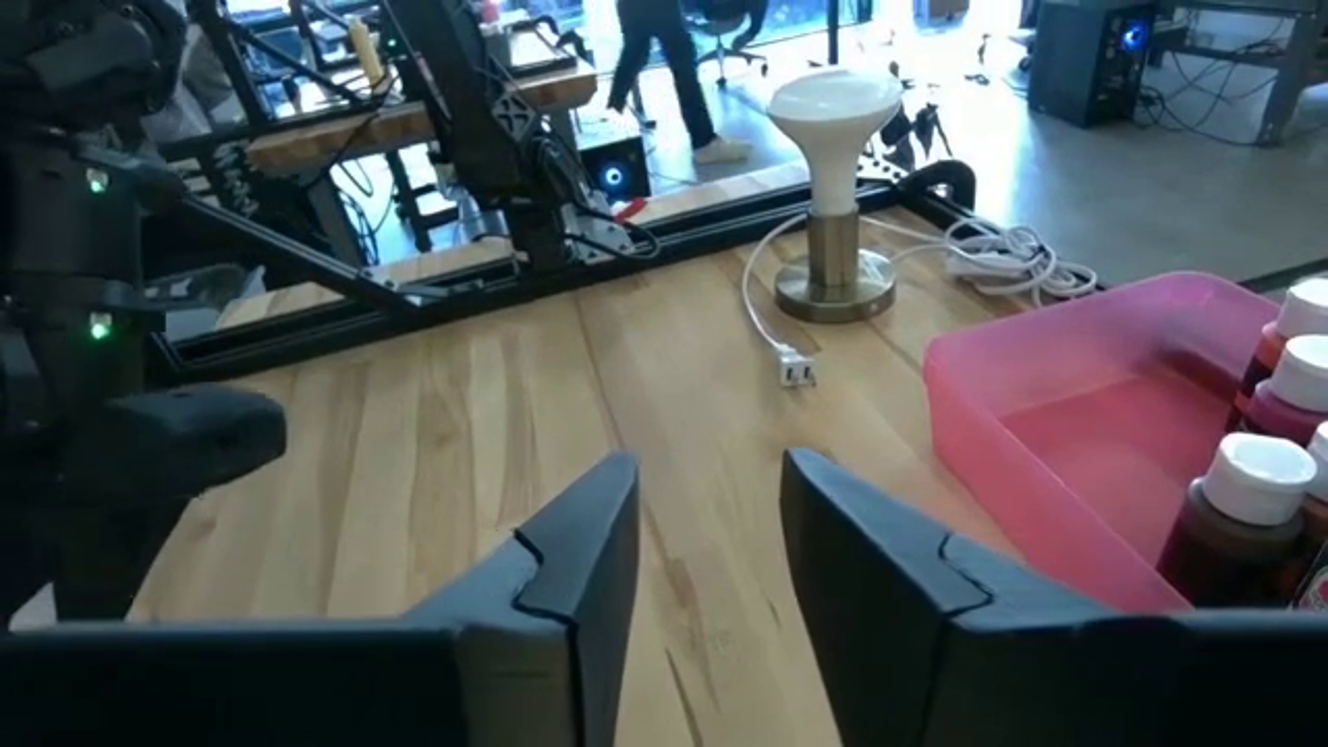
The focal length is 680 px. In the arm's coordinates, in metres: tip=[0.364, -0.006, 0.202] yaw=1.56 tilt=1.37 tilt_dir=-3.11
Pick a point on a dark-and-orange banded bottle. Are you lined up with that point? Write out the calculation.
Dark-and-orange banded bottle: pixel (1302, 318)
Where the gripper would land if lowered vertically: below the picture
Gap right in the picture ≈ 0.265 m
Gap up in the picture ≈ 0.192 m
Picture right, in the arm's axes = (cos(yaw), sin(yaw)) = (cos(1.56), sin(1.56)) = (0.011, 1.000)
Picture up, in the arm's axes = (-sin(yaw), cos(yaw)) = (-1.000, 0.011)
Move = gap right × picture right + gap up × picture up = 0.265 × (0.011, 1.000) + 0.192 × (-1.000, 0.011) = (-0.189, 0.267) m
Goal = tip + move = (0.364, -0.006) + (-0.189, 0.267) = (0.175, 0.261) m
Distance to move = √((-0.189)² + 0.267²) = 0.327 m
Lined up (within 0.02 m)? 0.327 ≥ 0.02, so no
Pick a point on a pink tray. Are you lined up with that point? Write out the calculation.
Pink tray: pixel (1082, 386)
Where the gripper would land if lowered vertically: below the picture
Gap right in the picture ≈ 0.211 m
Gap up in the picture ≈ 0.260 m
Picture right, in the arm's axes = (cos(yaw), sin(yaw)) = (cos(1.56), sin(1.56)) = (0.011, 1.000)
Picture up, in the arm's axes = (-sin(yaw), cos(yaw)) = (-1.000, 0.011)
Move = gap right × picture right + gap up × picture up = 0.211 × (0.011, 1.000) + 0.260 × (-1.000, 0.011) = (-0.258, 0.214) m
Goal = tip + move = (0.364, -0.006) + (-0.258, 0.214) = (0.106, 0.208) m
Distance to move = √((-0.258)² + 0.214²) = 0.335 m
Lined up (within 0.02 m)? 0.335 ≥ 0.02, so no
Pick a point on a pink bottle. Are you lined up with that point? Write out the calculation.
Pink bottle: pixel (1289, 403)
Where the gripper would land if lowered vertically: below the picture
Gap right in the picture ≈ 0.232 m
Gap up in the picture ≈ 0.151 m
Picture right, in the arm's axes = (cos(yaw), sin(yaw)) = (cos(1.56), sin(1.56)) = (0.011, 1.000)
Picture up, in the arm's axes = (-sin(yaw), cos(yaw)) = (-1.000, 0.011)
Move = gap right × picture right + gap up × picture up = 0.232 × (0.011, 1.000) + 0.151 × (-1.000, 0.011) = (-0.148, 0.234) m
Goal = tip + move = (0.364, -0.006) + (-0.148, 0.234) = (0.216, 0.228) m
Distance to move = √((-0.148)² + 0.234²) = 0.277 m
Lined up (within 0.02 m)? 0.277 ≥ 0.02, so no
